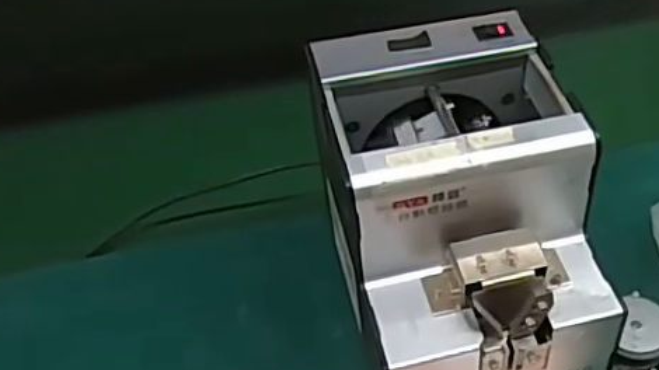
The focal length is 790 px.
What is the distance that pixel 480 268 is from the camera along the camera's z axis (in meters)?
0.377

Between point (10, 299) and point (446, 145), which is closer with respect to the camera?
point (446, 145)

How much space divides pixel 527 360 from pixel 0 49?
0.604 meters

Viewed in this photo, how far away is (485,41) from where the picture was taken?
0.435 meters

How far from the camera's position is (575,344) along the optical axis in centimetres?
39.9

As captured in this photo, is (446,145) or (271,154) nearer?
(446,145)

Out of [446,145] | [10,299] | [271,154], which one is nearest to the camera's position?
[446,145]

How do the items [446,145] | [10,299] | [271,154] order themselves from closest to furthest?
[446,145] → [10,299] → [271,154]

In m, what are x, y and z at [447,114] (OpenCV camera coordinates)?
(0.063, -0.038, 0.420)

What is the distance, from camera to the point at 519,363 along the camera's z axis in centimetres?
38.8

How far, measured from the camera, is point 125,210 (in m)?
0.580

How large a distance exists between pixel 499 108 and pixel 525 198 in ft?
0.194

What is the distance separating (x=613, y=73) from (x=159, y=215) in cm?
55.4

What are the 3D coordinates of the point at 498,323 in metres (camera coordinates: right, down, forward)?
(0.083, 0.068, 0.378)

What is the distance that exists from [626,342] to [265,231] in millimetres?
256

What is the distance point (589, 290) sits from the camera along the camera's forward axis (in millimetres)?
387

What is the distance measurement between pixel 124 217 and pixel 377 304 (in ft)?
0.814

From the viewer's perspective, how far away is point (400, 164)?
0.375 meters

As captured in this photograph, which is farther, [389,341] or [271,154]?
[271,154]

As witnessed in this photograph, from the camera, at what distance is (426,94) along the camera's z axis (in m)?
0.439

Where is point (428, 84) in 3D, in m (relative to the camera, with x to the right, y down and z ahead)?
(0.055, -0.055, 0.440)

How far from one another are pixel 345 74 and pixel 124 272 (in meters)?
0.221

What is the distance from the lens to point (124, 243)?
567 millimetres
